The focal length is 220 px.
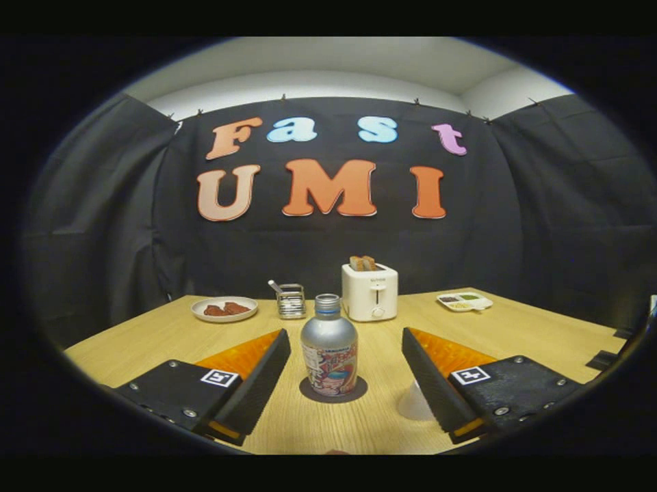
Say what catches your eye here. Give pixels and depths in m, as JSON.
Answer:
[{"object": "colourful label", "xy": [328, 355], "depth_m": 0.241}, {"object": "dark round coaster", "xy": [359, 389], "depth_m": 0.272}]

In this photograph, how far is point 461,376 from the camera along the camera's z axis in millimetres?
64

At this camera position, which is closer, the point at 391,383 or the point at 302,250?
the point at 391,383

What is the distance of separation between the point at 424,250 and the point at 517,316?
51.0 cm

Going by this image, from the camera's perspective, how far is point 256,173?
0.905 meters

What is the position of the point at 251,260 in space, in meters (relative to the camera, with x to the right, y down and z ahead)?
(-0.328, 0.066, 0.914)

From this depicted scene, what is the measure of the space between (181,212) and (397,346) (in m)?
1.085

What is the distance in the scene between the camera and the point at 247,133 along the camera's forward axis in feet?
2.965

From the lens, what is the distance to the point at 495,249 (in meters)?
0.858

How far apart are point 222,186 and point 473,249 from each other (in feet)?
3.877

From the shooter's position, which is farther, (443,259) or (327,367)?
(443,259)

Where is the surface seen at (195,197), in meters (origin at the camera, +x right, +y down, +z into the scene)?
(-0.631, -0.267, 0.909)

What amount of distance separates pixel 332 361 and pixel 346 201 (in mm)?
759

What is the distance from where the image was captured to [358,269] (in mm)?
630

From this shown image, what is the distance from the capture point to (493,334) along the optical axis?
376 mm

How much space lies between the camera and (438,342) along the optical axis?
108 millimetres

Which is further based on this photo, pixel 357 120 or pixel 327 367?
pixel 357 120

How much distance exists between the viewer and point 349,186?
0.899 metres
